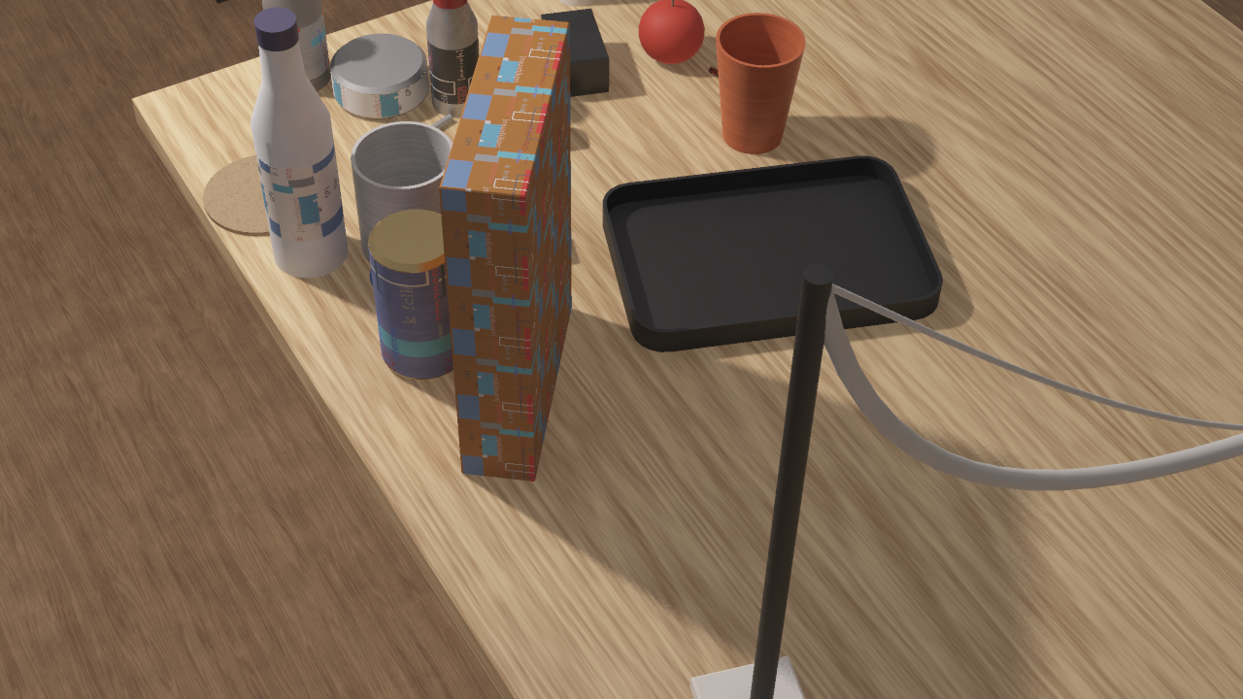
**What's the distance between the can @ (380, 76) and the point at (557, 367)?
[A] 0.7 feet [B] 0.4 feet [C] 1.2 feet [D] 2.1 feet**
[C] 1.2 feet

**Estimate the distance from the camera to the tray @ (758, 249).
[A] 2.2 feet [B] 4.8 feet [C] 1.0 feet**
[B] 4.8 feet

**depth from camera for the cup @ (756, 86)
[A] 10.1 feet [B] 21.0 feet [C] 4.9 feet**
[C] 4.9 feet

